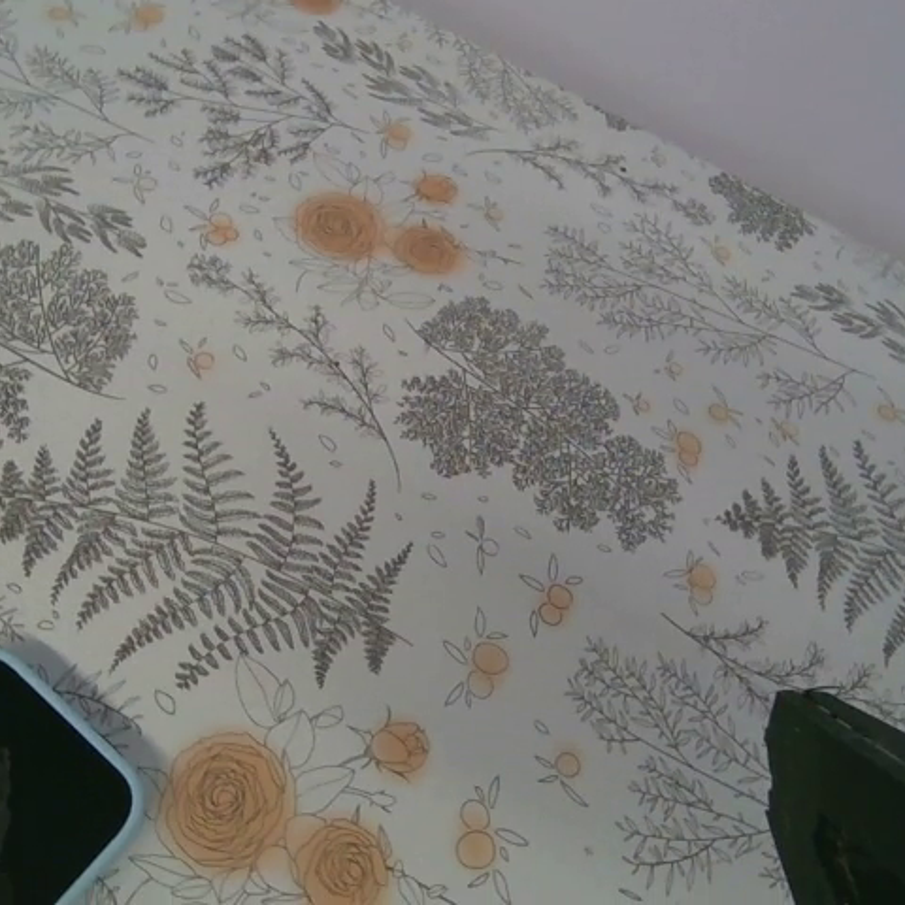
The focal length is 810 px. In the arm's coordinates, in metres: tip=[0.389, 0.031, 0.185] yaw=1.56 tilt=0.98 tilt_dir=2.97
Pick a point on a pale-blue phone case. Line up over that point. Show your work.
Pale-blue phone case: pixel (117, 804)
Where the gripper would land: (264, 849)
Error right in the picture: about -0.043 m
Error up in the picture: about 0.011 m
Picture right, in the arm's axes = (cos(yaw), sin(yaw)) = (cos(1.56), sin(1.56)) = (0.011, 1.000)
Picture up, in the arm's axes = (-sin(yaw), cos(yaw)) = (-1.000, 0.011)
Move = error right * picture right + error up * picture up = -0.043 * (0.011, 1.000) + 0.011 * (-1.000, 0.011) = (-0.011, -0.043) m
Goal = tip + move = (0.389, 0.031) + (-0.011, -0.043) = (0.378, -0.012) m
Distance to move = sqrt((-0.011)^2 + (-0.043)^2) = 0.044 m
Lined up to begin with (within 0.02 m)? 0.044 >= 0.02, so no
